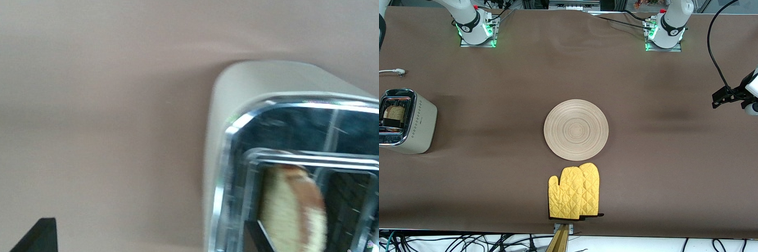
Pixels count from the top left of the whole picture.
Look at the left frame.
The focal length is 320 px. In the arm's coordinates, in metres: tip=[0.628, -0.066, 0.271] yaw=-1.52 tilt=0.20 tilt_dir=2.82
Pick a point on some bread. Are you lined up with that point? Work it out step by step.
Bread: at (290, 213)
Where the gripper would land: (178, 96)
Gap right in the image: about 0.094 m
Gap up in the image: about -0.040 m
Image right, in the arm's axes = (cos(yaw), sin(yaw)) = (cos(-1.52), sin(-1.52)) = (0.051, -0.999)
Image up, in the arm's axes = (-sin(yaw), cos(yaw)) = (0.999, 0.051)
Move = gap right * image right + gap up * image up = 0.094 * (0.051, -0.999) + (-0.040) * (0.999, 0.051) = (-0.035, -0.096) m
Target = tip + move = (0.628, -0.066) + (-0.035, -0.096) = (0.593, -0.162) m
Length of the move = sqrt((-0.035)^2 + (-0.096)^2) = 0.102 m
Lined up (within 0.02 m)? 0.102 >= 0.02, so no
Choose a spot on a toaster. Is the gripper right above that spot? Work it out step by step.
Toaster: at (269, 90)
Where the gripper would land: (178, 96)
Gap right in the image: about 0.080 m
Gap up in the image: about 0.046 m
Image right, in the arm's axes = (cos(yaw), sin(yaw)) = (cos(-1.52), sin(-1.52)) = (0.051, -0.999)
Image up, in the arm's axes = (-sin(yaw), cos(yaw)) = (0.999, 0.051)
Move = gap right * image right + gap up * image up = 0.080 * (0.051, -0.999) + 0.046 * (0.999, 0.051) = (0.050, -0.078) m
Target = tip + move = (0.628, -0.066) + (0.050, -0.078) = (0.678, -0.144) m
Length of the move = sqrt(0.050^2 + (-0.078)^2) = 0.093 m
Lined up (within 0.02 m)? 0.093 >= 0.02, so no
